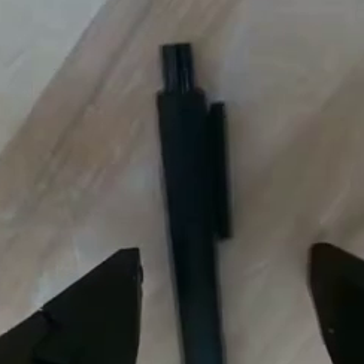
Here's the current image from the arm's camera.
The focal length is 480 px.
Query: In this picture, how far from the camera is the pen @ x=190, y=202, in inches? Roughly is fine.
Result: roughly 4 in
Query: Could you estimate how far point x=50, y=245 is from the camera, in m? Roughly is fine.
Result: roughly 0.12 m
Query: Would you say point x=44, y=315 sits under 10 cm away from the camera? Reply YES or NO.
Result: YES
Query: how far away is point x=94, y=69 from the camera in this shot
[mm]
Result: roughly 106 mm
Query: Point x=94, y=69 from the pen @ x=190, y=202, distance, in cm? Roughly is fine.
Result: roughly 4 cm
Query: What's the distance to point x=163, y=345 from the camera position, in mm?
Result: roughly 129 mm
